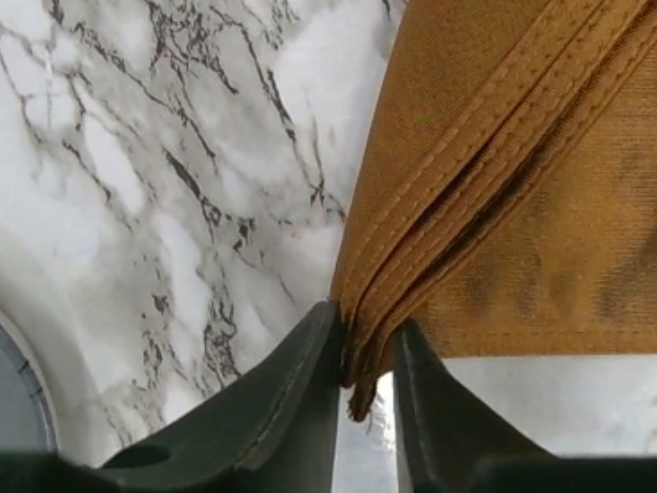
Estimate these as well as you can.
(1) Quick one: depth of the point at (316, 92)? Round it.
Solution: 16 centimeters.
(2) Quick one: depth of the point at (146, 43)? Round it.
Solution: 16 centimeters.
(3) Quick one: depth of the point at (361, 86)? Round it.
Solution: 16 centimeters.
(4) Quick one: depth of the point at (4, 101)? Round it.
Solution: 17 centimeters.
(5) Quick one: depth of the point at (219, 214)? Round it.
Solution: 17 centimeters.
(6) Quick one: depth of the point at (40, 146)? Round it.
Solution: 17 centimeters.
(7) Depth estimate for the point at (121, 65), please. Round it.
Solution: 16 centimeters.
